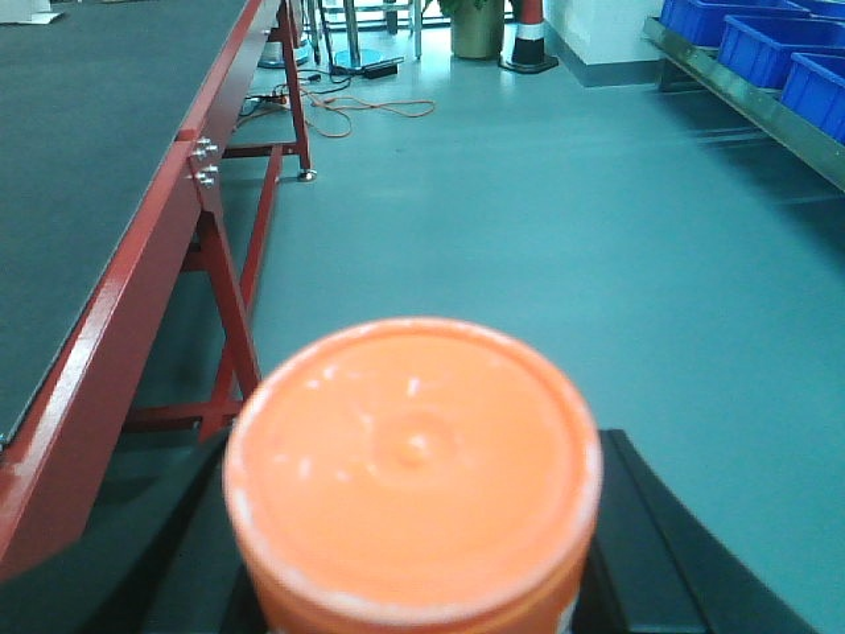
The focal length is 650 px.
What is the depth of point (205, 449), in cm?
11.2
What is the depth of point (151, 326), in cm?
68.1
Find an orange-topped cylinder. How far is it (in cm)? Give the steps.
Position in the image: (412, 449)
Endpoints: (223, 476), (601, 476)
Apparent size = 601 - 223 = 378 px
Physical size ≈ 5.0 cm
Depth = focal length * physical size / apparent size = 650 * 5.0 / 378 = 8.6 cm
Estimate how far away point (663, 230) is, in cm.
204.9
